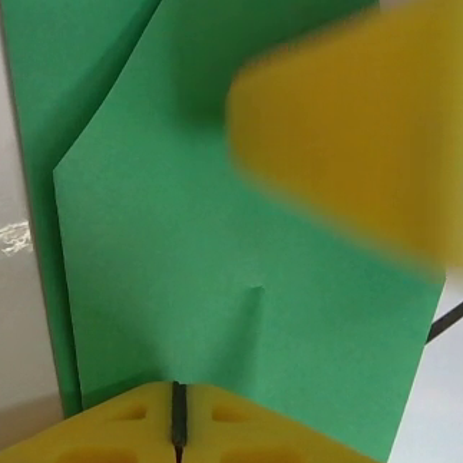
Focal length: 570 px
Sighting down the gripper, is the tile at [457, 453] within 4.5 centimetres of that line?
No
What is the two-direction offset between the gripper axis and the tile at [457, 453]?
The gripper should go 7.7 centimetres to the right and 5.6 centimetres down.
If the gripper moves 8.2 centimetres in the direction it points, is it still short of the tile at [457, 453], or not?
No
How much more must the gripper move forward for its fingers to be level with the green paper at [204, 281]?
About 1.6 centimetres.
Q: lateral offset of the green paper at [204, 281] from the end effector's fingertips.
Looks like 0.4 centimetres to the right.
